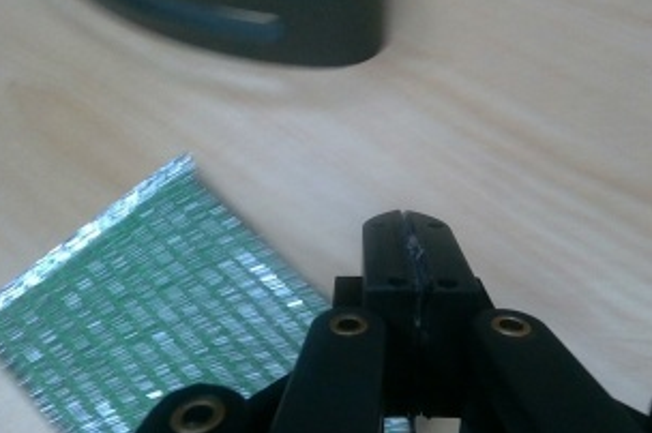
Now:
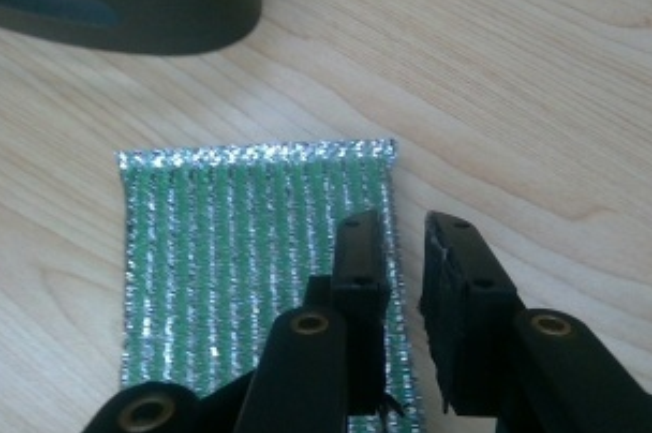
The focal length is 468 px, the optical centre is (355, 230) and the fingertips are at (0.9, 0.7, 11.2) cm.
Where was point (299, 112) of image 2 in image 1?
[424, 114]
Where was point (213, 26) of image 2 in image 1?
[350, 45]
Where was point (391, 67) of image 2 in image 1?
[501, 80]
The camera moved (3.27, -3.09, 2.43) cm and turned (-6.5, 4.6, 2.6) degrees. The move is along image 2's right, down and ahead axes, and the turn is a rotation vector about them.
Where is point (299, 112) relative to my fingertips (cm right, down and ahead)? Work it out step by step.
Same point in image 1: (424, 114)
Lens distortion: small
Without the rotation = (424, 114) rotated by (6.5, -4.6, -2.6) degrees = (381, 55)
Shift in x = 381 - 299 = 82 px
Pixels from centre = 381 - 355 = 26 px
Depth = (focal length * move right - pixels from centre * move ahead) / shift = (468 * 3.27 - 26 * 2.43) / 82 = (1530.36 - 63.18) / 82 = 1467.18 / 82 = 17.9 cm
Right of the camera = (x - centre x) * depth / focal length = (299 - 355) * 17.9 / 468 = -2.1 cm
Down from the camera = (y - centre y) * depth / focal length = (112 - 230) * 17.9 / 468 = -4.5 cm
From the fingertips = (right, down, depth) - fingertips = (-2.1, -4.5, 17.9) - (0.9, 0.7, 11.2) = (-3.0, -5.2, 6.7) cm
Between the fingers? no
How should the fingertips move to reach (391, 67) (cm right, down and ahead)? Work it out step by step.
Same point in image 1: (501, 80)
Lens distortion: small
Without the rotation = (501, 80) rotated by (6.5, -4.6, -2.6) degrees = (458, 17)
Shift in x = 458 - 391 = 67 px
Pixels from centre = 458 - 355 = 103 px
Depth = (focal length * move right - pixels from centre * move ahead) / shift = (468 * 3.27 - 103 * 2.43) / 67 = (1530.36 - 250.29) / 67 = 1280.07 / 67 = 19.1 cm
Right of the camera = (x - centre x) * depth / focal length = (391 - 355) * 19.1 / 468 = 1.5 cm
Down from the camera = (y - centre y) * depth / focal length = (67 - 230) * 19.1 / 468 = -6.7 cm
From the fingertips = (right, down, depth) - fingertips = (1.5, -6.7, 19.1) - (0.9, 0.7, 11.2) = (0.6, -7.4, 7.9) cm
Between the fingers? no
